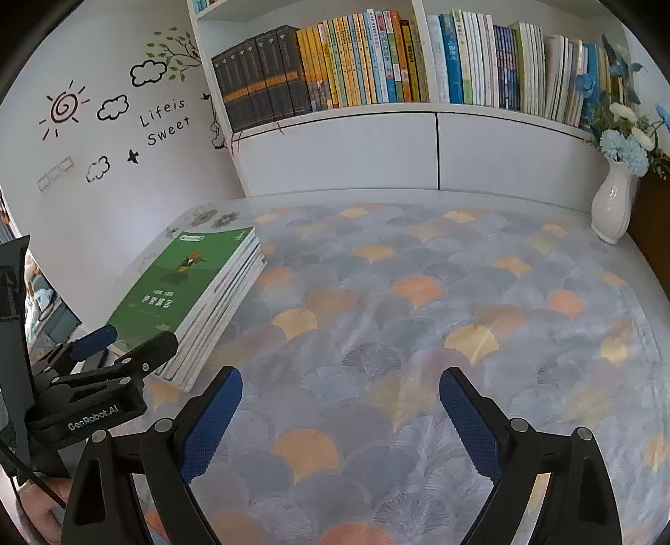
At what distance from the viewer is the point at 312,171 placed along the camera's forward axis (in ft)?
1.931

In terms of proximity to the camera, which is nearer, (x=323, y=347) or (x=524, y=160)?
(x=323, y=347)

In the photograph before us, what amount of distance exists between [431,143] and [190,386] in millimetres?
568

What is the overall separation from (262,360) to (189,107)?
2081 mm

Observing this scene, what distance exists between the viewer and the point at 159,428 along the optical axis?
6.0 centimetres

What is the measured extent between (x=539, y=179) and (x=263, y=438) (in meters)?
0.640

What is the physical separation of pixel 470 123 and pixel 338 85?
28.4cm

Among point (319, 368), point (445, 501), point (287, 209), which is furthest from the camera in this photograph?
point (287, 209)

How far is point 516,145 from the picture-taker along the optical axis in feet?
1.260

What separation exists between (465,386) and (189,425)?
100mm

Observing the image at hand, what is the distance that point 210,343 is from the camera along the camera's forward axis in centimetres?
28.8

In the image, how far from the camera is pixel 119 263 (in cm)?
117.1

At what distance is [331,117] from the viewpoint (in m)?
0.486

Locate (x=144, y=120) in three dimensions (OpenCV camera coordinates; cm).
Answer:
(-123.5, -103.0, 116.1)

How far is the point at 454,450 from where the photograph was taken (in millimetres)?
159

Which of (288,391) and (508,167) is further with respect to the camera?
(508,167)

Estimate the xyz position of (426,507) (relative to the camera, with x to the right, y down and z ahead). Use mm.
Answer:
(69, 172, 127)

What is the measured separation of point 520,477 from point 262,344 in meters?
0.276

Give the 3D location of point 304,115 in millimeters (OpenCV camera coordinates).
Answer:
(-66, -344, 498)

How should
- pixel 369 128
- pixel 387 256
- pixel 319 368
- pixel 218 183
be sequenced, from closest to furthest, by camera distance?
pixel 319 368 < pixel 387 256 < pixel 369 128 < pixel 218 183

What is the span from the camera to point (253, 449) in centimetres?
18.9

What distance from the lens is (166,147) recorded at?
4.550 ft

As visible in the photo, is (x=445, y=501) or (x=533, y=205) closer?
(x=445, y=501)
